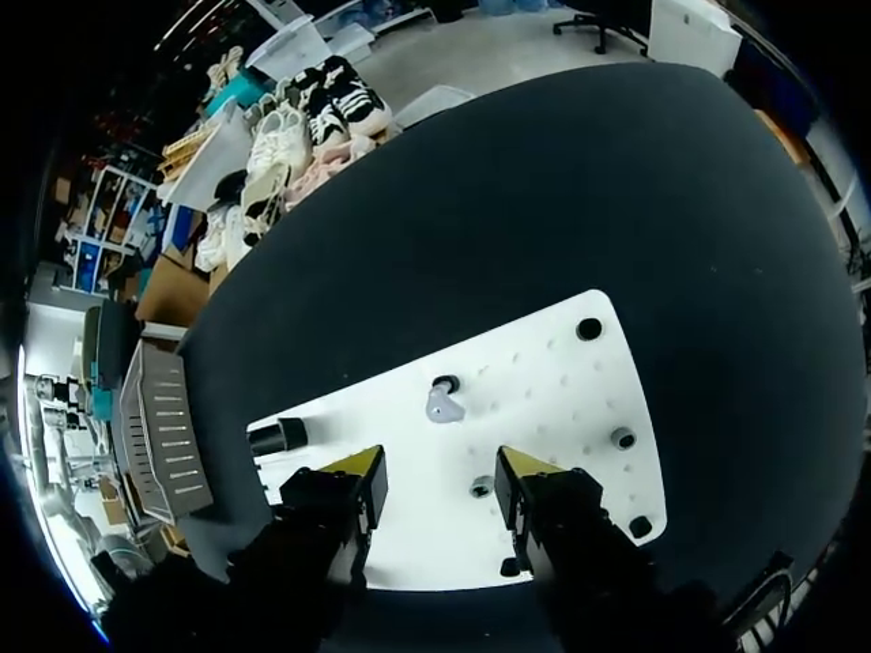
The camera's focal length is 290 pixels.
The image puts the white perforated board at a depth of 14.0cm.
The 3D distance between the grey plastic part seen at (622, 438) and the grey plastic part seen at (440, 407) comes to 9.5cm.
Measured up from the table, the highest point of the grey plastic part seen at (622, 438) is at 1.5cm.
